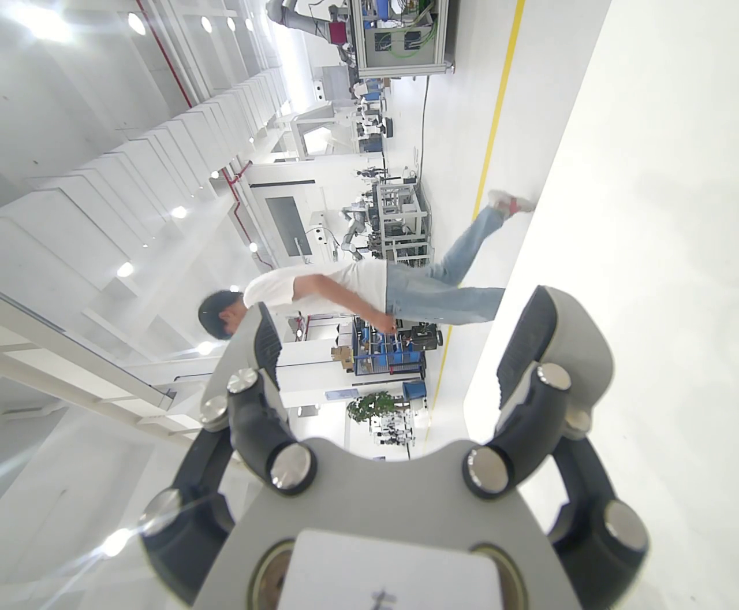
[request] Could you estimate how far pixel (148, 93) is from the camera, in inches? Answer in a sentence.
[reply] The distance between the lens and pixel (148, 93) is 140 inches.
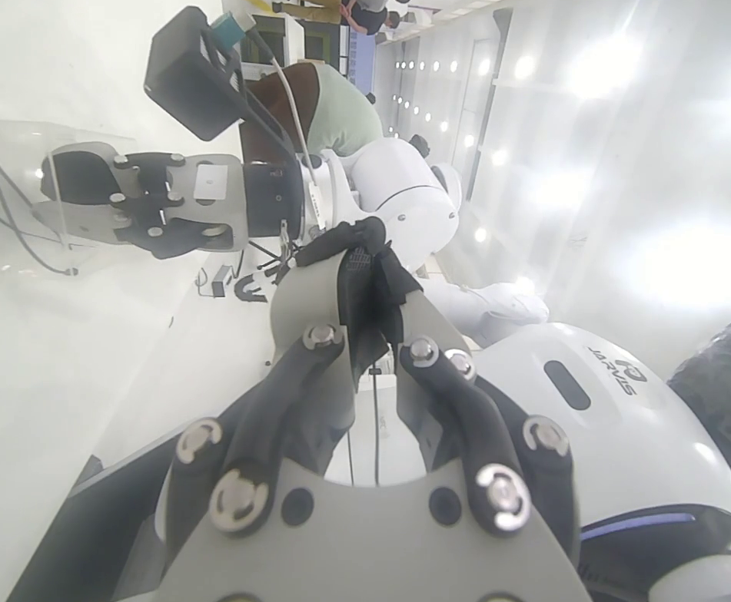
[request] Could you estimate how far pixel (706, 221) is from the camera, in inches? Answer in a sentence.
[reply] The distance between the lens and pixel (706, 221) is 123 inches.
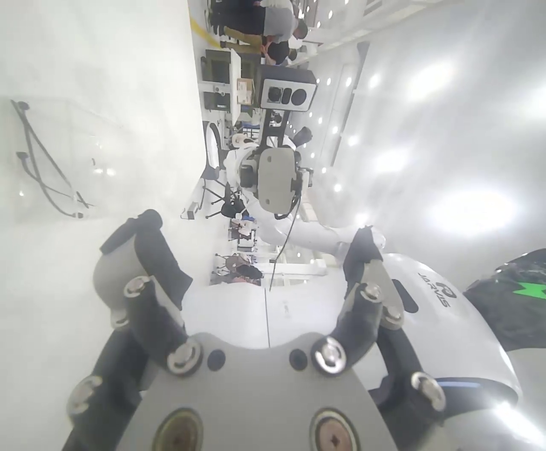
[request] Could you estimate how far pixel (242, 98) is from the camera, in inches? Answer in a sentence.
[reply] The distance between the lens and pixel (242, 98) is 92 inches.
